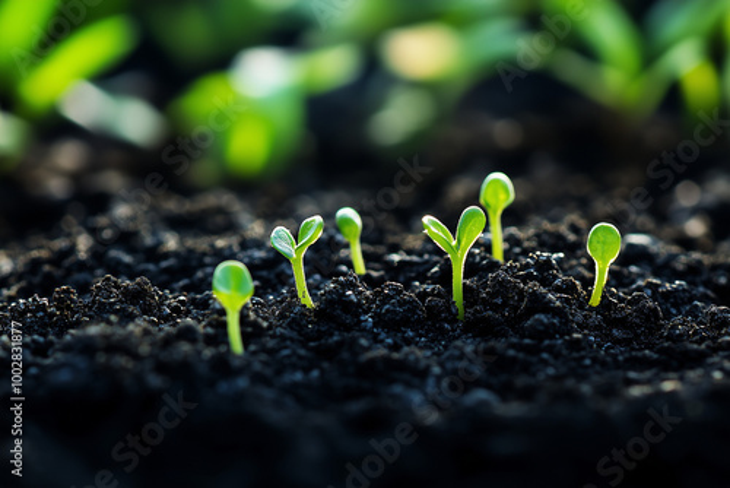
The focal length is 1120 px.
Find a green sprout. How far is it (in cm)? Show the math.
Pixel: (457, 246)
Edges: (459, 319), (466, 209)
Span in pixels = √((466 − 459)² + (319 − 209)²) = 110 px
Physical span ≈ 2.5 cm
Depth = focal length × physical span ÷ span in pixels = 1120 × 2.5 ÷ 110 = 25.5 cm
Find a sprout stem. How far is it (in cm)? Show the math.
Pixel: (459, 285)
Edges: (457, 259), (460, 319)
Span in pixels = √((460 − 457)² + (319 − 259)²) = 60 px
Physical span ≈ 1.4 cm
Depth = focal length × physical span ÷ span in pixels = 1120 × 1.4 ÷ 60 = 26.1 cm
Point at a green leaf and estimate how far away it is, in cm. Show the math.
Pixel: (78, 60)
Edges: (22, 100), (132, 24)
Span in pixels = √((132 − 22)² + (100 − 24)²) = 134 px
Physical span ≈ 4.5 cm
Depth = focal length × physical span ÷ span in pixels = 1120 × 4.5 ÷ 134 = 37.6 cm
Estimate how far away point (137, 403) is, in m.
0.230
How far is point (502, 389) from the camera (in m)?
0.236
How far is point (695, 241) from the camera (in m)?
0.338
